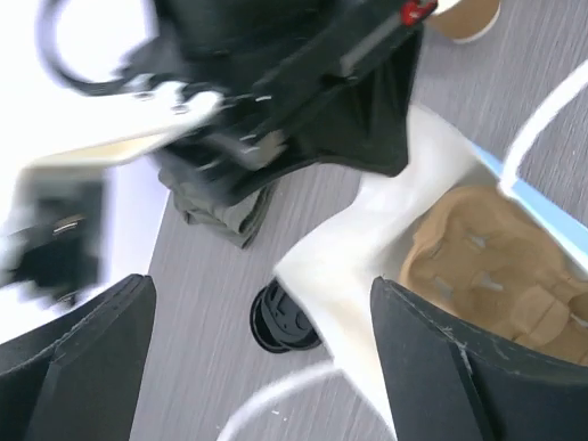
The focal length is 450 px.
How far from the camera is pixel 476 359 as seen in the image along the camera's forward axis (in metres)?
0.08

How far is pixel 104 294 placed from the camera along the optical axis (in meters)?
0.12

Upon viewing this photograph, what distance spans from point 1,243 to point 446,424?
10.1cm

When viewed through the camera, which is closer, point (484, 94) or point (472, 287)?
point (472, 287)

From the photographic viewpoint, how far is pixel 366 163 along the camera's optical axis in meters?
0.19

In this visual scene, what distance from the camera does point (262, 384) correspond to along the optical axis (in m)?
0.60

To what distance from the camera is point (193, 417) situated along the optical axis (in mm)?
679

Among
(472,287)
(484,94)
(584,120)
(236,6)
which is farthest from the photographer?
(484,94)

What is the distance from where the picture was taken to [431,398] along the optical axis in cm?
9.6

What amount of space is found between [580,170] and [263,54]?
392 mm

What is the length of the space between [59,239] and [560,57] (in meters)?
0.48

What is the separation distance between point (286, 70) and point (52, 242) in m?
0.07

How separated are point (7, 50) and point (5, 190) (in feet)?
2.01

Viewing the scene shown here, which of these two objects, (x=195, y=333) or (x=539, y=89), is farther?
(x=195, y=333)

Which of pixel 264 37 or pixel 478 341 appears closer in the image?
pixel 478 341

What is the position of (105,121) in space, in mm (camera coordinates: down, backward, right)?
(-26, -113, -49)

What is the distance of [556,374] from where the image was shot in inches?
2.73

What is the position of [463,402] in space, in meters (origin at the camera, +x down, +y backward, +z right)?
(0.033, -0.081, 0.031)

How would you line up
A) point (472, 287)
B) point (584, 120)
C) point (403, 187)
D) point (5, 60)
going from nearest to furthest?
point (403, 187) < point (472, 287) < point (584, 120) < point (5, 60)

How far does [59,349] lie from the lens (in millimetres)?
82

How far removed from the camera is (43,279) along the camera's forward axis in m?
0.10

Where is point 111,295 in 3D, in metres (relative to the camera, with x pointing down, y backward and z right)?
(0.020, -0.117, -0.049)

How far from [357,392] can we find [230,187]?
445mm
